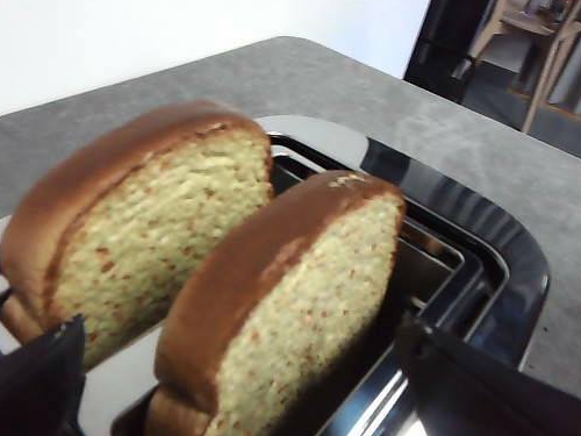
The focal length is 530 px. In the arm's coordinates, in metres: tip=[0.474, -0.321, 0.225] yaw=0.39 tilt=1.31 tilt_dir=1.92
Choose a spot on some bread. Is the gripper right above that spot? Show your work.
Bread: at (274, 317)
Going straight down, the gripper lands at: (242, 331)
Gap right in the picture: about 0.007 m
Gap up in the picture: about -0.003 m
Picture right, in the arm's axes = (cos(yaw), sin(yaw)) = (cos(0.39), sin(0.39)) = (0.925, 0.380)
Picture up, in the arm's axes = (-sin(yaw), cos(yaw)) = (-0.380, 0.925)
Move = gap right * picture right + gap up * picture up = 0.007 * (0.925, 0.380) + (-0.003) * (-0.380, 0.925) = (0.008, 0.000) m
New position = tip + move = (0.474, -0.321) + (0.008, 0.000) = (0.482, -0.321) m
Distance to move = sqrt(0.008^2 + 0.000^2) = 0.008 m
Lined up (within 0.02 m)? 0.008 < 0.02, so yes
